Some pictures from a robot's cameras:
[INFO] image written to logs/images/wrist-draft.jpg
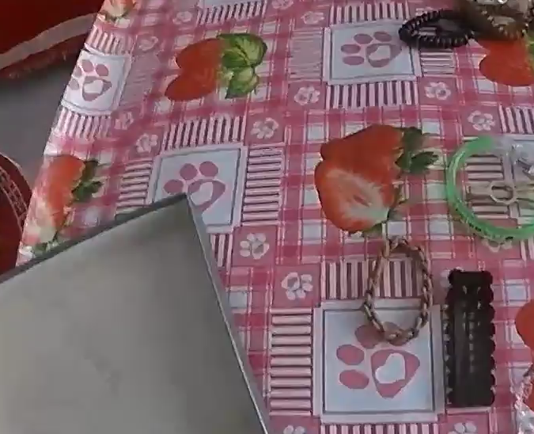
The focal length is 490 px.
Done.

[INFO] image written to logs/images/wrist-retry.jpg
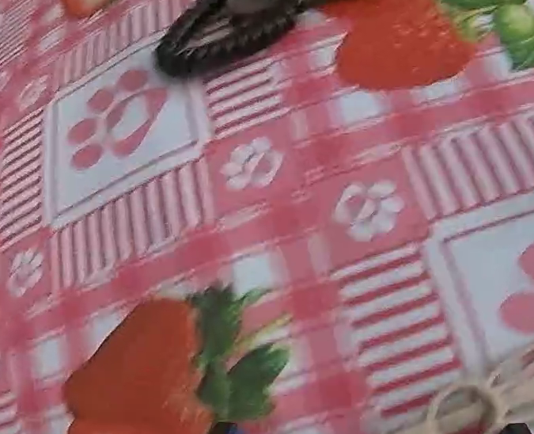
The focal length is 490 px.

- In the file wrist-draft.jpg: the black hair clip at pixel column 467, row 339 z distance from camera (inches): 10.1
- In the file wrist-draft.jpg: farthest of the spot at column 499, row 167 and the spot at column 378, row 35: spot at column 378, row 35
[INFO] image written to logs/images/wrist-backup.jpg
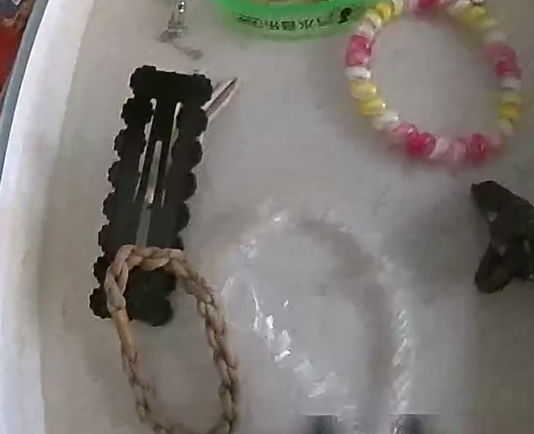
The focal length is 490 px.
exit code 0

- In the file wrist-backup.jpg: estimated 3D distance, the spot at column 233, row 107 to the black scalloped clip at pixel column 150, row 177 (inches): 1.6
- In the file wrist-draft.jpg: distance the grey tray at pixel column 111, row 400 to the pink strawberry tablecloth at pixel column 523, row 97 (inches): 14.3
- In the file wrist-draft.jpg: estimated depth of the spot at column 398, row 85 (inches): 13.9
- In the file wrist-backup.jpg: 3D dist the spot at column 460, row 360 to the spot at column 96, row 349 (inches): 4.8
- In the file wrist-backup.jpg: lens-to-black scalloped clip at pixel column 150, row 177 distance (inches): 6.1
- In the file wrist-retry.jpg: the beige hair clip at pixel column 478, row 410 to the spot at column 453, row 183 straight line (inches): 2.6
